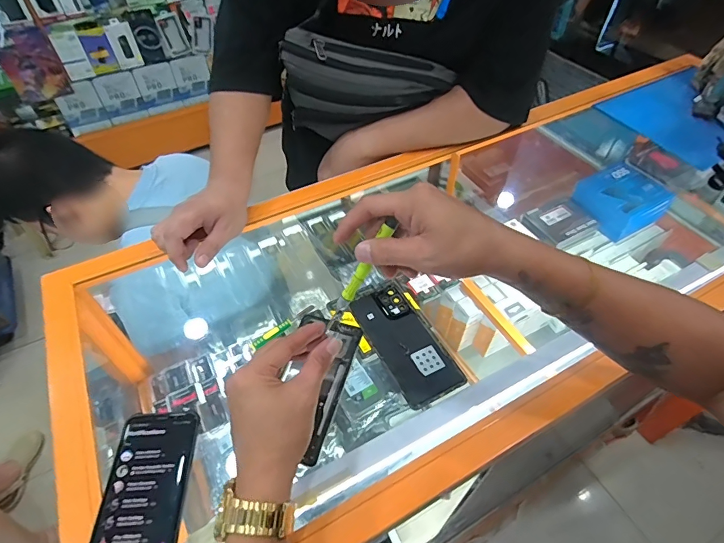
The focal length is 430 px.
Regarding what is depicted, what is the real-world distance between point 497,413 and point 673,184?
886 mm

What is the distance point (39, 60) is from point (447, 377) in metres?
2.346

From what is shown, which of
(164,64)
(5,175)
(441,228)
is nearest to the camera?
(441,228)

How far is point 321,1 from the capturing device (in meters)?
0.657

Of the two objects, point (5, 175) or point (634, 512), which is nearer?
point (5, 175)

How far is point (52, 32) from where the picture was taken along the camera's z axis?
6.077ft

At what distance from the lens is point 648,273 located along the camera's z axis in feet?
3.448

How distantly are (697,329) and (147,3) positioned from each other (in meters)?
2.410

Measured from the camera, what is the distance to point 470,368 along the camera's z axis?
40.96 inches

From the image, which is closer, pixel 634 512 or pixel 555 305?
pixel 555 305

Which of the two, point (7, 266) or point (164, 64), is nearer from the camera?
point (7, 266)

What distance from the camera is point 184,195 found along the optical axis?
2.760 feet

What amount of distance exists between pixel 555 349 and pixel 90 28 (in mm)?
2358

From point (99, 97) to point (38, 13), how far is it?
1.267 ft

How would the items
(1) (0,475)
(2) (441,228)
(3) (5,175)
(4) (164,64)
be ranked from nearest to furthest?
(2) (441,228), (3) (5,175), (1) (0,475), (4) (164,64)

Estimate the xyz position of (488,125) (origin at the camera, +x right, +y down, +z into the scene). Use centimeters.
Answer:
(21.3, -24.5, 71.6)

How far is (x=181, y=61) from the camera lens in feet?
7.089

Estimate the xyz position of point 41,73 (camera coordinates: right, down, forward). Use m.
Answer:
(-1.449, -0.893, 1.922)

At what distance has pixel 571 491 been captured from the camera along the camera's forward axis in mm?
1398

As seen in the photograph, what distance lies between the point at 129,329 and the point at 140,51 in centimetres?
183.4

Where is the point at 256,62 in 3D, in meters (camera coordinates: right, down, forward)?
(-0.161, -0.320, 0.652)

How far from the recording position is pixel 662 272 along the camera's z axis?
103.1 cm

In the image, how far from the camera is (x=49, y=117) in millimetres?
2049
